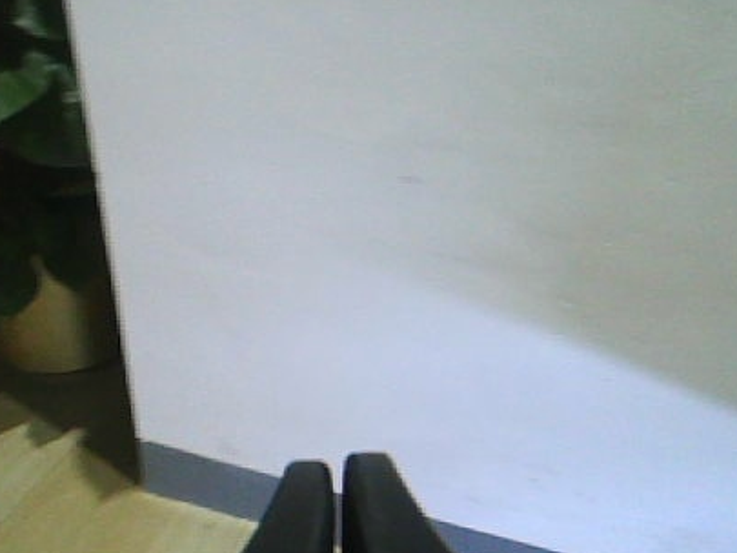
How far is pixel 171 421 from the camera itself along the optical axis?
1.39 m

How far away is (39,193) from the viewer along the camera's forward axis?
4.903ft

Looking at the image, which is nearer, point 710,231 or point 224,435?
point 710,231

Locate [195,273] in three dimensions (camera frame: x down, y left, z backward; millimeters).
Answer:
(-3, 235, -1222)

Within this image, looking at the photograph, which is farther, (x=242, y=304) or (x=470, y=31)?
(x=242, y=304)

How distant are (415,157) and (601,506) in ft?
1.70

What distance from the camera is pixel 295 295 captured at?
1.18 m

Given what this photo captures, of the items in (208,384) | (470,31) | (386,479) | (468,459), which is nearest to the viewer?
(386,479)

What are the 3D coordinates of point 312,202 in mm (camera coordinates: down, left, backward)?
(-90, 69, -1102)

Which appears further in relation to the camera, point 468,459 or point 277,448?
point 277,448

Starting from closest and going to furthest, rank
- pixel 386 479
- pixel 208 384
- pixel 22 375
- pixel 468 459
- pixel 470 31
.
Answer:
pixel 386 479 < pixel 470 31 < pixel 468 459 < pixel 208 384 < pixel 22 375

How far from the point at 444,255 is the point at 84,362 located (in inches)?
37.66

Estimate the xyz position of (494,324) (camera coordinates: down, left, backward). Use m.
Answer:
(0.059, -0.152, -1.094)

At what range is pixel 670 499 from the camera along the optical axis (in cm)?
113.0

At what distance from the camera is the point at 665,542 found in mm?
1168

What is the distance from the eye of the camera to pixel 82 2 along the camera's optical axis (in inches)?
42.55

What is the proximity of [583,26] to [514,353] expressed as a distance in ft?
1.30

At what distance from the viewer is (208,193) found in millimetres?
1151

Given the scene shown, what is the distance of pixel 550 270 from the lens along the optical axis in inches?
40.67

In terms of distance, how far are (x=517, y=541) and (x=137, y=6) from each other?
854 millimetres

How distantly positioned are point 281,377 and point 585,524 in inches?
17.77

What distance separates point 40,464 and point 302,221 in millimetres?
749

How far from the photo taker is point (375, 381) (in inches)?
47.27
